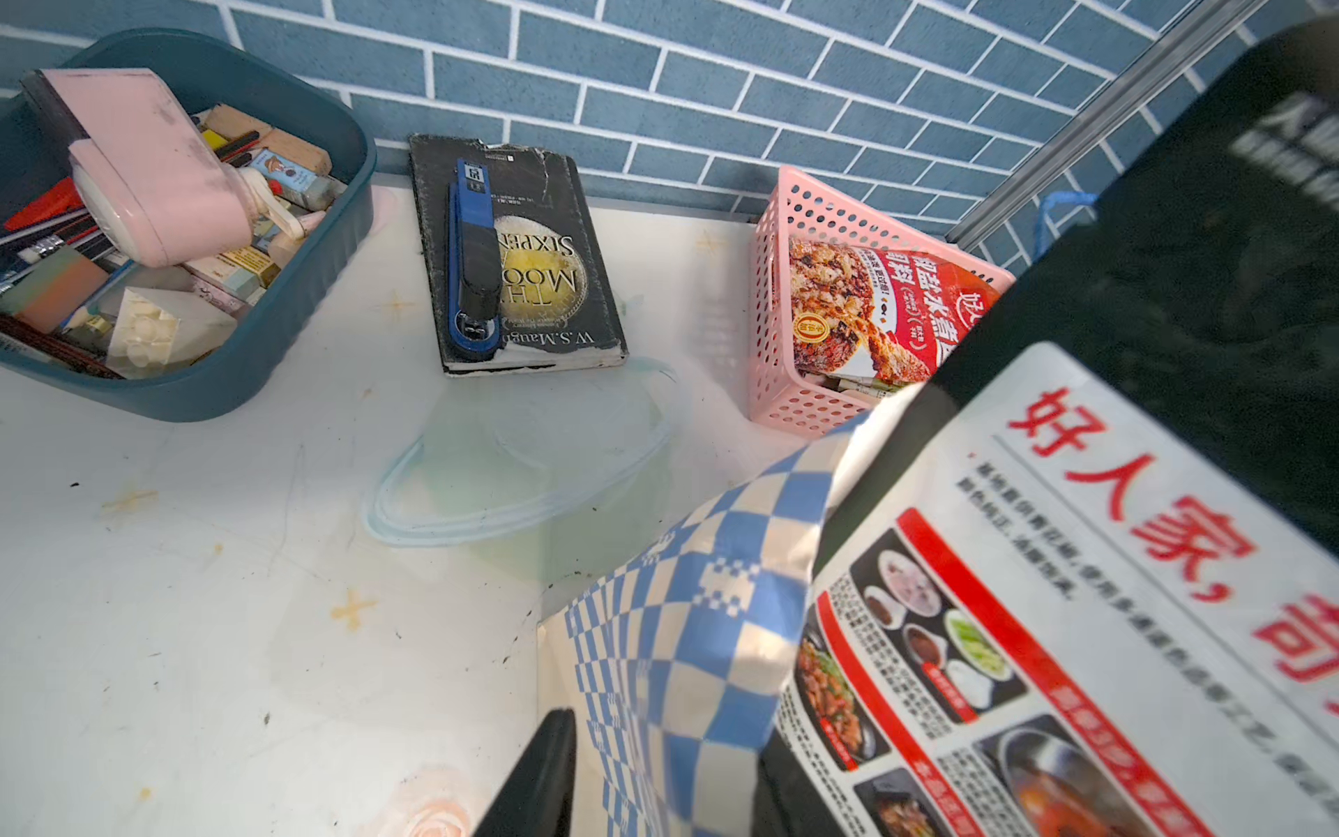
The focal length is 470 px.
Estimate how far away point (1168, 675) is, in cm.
7.5
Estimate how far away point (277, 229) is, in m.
0.31
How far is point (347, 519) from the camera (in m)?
0.30
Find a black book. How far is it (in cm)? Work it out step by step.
Pixel: (560, 315)
Edges: (426, 264), (594, 237)
Size in pixels = sqrt((594 - 426)^2 + (264 - 237)^2) = 170 px
Actual size: about 14.5 cm
Depth = focal length * actual size / size in pixels = 470 * 14.5 / 170 = 40.1 cm
